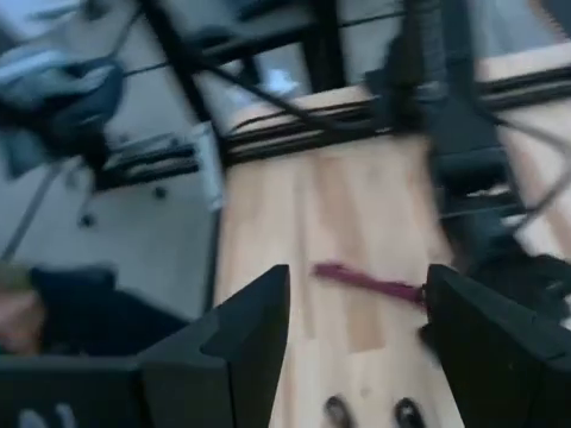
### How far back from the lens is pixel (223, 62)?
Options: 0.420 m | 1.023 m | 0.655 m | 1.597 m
1.023 m

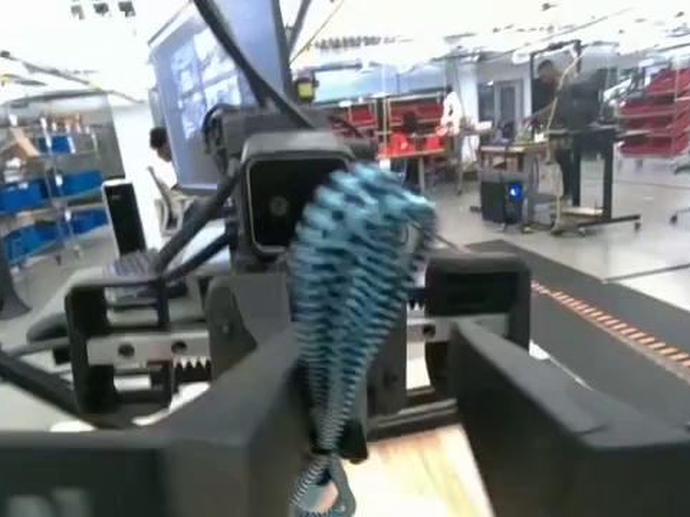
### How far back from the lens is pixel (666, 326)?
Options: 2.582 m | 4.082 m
2.582 m

